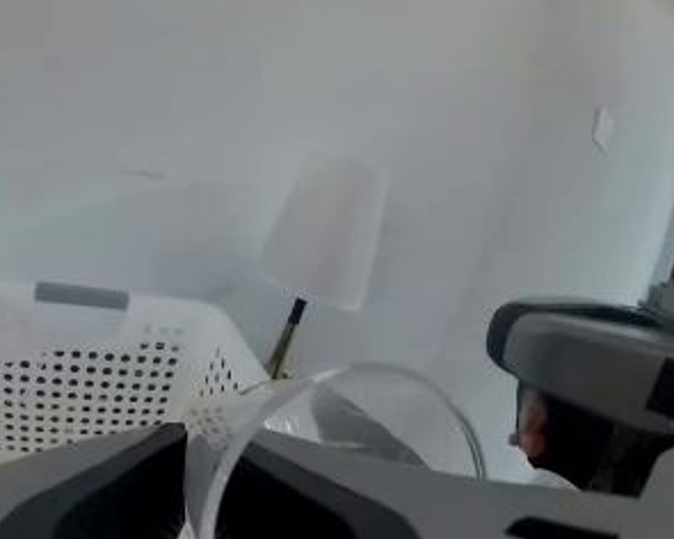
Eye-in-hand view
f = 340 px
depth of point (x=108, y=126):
38.7 cm
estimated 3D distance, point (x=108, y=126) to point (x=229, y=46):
21.4 cm
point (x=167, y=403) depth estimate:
31.0 cm
